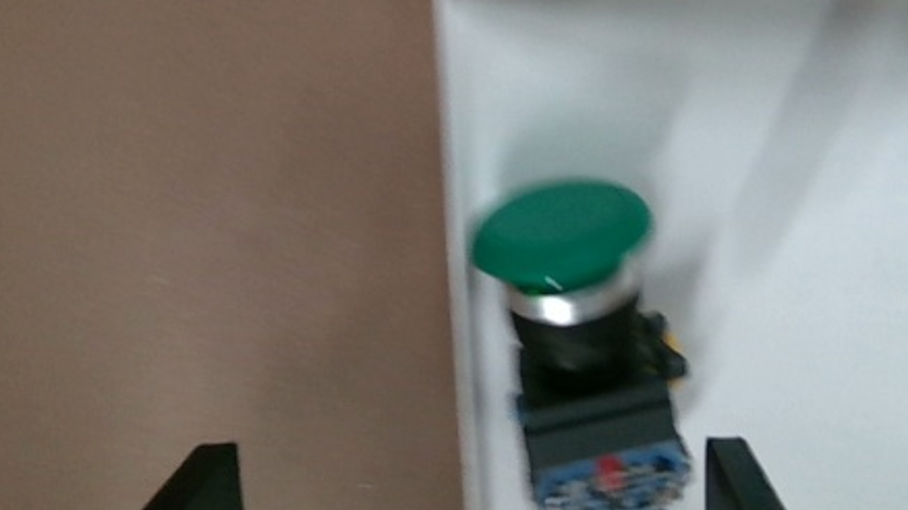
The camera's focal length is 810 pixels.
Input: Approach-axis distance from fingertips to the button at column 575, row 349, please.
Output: Roughly 0.031 metres
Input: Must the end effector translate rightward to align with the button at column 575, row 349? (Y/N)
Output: Y
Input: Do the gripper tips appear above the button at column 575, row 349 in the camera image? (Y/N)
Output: N
